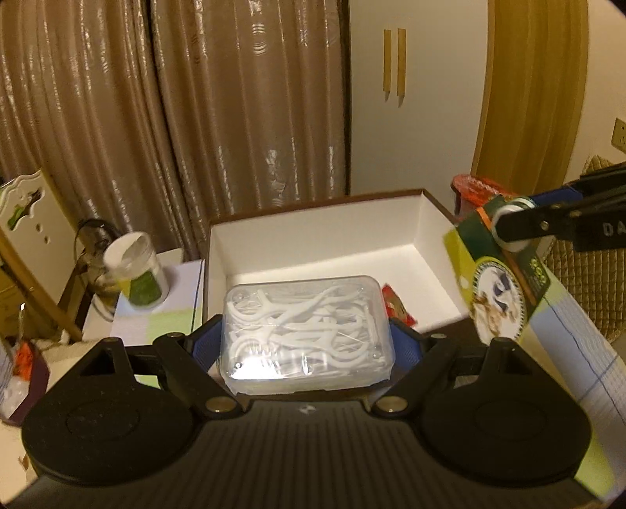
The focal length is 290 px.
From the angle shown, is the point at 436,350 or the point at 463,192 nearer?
the point at 436,350

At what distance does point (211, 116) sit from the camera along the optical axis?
1.108 metres

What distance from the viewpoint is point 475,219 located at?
163mm

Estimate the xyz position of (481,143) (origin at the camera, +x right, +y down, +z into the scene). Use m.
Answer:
(0.381, -0.235, 0.530)

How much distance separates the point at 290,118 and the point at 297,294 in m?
1.215

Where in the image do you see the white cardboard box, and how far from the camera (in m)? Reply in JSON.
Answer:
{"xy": [313, 243], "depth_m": 0.460}

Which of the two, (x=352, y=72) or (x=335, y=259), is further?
(x=352, y=72)

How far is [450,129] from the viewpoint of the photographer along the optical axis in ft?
2.036

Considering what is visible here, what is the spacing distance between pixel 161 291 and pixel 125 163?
1.004 meters

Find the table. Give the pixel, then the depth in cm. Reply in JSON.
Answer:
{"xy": [156, 325], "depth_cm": 39.1}

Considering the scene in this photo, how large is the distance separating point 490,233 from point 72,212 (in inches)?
64.49

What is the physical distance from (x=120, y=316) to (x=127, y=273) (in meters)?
0.095

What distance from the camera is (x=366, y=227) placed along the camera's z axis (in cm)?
46.3

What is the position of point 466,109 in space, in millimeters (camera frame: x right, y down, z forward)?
(361, -320, 536)

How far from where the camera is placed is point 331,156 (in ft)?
4.393

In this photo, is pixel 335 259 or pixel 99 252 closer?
pixel 335 259

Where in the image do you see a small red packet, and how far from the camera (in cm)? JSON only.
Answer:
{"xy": [397, 307], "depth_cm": 38.5}

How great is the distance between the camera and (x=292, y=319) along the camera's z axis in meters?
0.136

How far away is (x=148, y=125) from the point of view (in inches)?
40.45

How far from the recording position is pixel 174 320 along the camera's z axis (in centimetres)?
40.1

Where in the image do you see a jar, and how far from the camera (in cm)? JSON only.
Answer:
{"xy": [137, 269], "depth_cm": 37.2}
